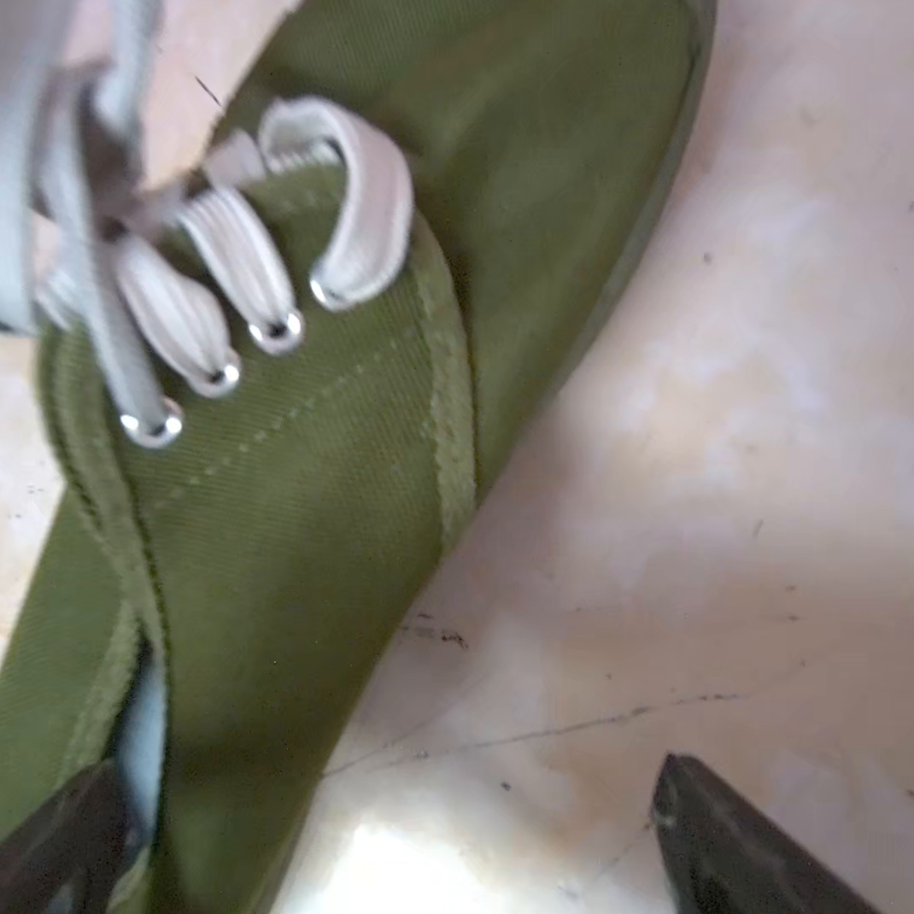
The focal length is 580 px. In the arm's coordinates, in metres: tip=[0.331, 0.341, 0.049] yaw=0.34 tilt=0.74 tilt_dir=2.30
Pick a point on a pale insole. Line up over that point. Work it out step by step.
Pale insole: at (145, 730)
Spot straight below the gripper: (439, 763)
Error right in the picture ≈ -0.037 m
Error up in the picture ≈ 0.012 m
Picture right, in the arm's axes = (cos(yaw), sin(yaw)) = (cos(0.34), sin(0.34)) = (0.943, 0.333)
Picture up, in the arm's axes = (-sin(yaw), cos(yaw)) = (-0.333, 0.943)
Move = error right × picture right + error up × picture up = -0.037 × (0.943, 0.333) + 0.012 × (-0.333, 0.943) = (-0.039, -0.001) m
Target = tip + move = (0.331, 0.341) + (-0.039, -0.001) = (0.292, 0.340) m
Distance to move = √((-0.039)² + (-0.001)²) = 0.039 m
Lined up before moving (within 0.02 m)? 0.039 ≥ 0.02, so no
